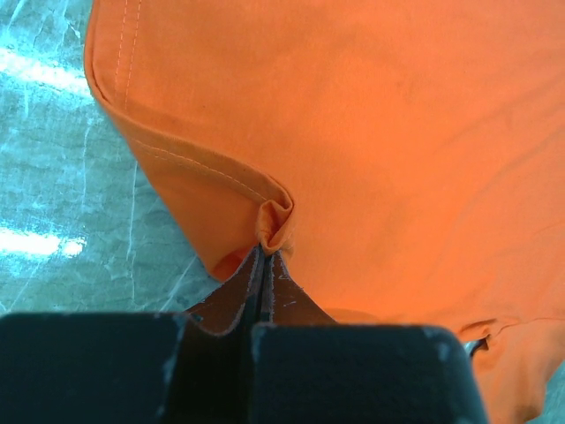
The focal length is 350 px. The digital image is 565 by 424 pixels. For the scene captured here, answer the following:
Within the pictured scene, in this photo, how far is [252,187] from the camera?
7.25 inches

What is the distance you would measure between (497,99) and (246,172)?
0.240 metres

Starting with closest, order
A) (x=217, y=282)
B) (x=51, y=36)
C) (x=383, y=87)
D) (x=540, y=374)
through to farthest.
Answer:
(x=51, y=36)
(x=217, y=282)
(x=383, y=87)
(x=540, y=374)

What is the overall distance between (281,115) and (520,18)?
9.41 inches

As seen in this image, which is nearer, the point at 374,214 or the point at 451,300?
the point at 374,214

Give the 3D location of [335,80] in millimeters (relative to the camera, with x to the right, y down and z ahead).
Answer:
(35, -84, 218)

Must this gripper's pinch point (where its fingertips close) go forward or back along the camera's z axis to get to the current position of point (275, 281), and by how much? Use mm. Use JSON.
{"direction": "back", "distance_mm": 46}

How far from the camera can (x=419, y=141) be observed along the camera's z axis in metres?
0.258

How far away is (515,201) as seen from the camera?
0.325m

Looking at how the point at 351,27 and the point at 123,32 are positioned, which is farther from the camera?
the point at 351,27

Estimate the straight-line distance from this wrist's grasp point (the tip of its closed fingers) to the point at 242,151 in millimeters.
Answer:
72

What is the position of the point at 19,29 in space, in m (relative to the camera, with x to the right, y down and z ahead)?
(-0.112, -0.079, 0.147)

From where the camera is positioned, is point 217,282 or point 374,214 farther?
point 374,214

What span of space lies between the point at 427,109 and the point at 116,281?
23.9 cm

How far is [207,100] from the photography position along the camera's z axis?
0.599 ft

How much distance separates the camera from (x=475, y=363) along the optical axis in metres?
0.337

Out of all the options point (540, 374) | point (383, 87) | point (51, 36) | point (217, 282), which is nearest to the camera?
point (51, 36)

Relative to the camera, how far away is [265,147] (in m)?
0.203

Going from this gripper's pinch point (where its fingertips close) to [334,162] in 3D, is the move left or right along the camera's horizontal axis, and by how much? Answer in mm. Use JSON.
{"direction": "right", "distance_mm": 41}

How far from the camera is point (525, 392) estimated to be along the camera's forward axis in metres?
0.379

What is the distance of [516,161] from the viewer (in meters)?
0.315

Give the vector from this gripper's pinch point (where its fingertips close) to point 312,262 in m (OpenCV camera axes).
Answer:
(0.027, 0.015, 0.084)

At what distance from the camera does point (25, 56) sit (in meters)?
0.149

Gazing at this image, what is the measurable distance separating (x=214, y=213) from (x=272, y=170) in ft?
0.152

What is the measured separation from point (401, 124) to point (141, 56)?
17.4 cm

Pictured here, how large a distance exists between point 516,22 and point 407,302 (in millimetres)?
249

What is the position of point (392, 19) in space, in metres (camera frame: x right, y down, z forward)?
(0.074, -0.130, 0.229)
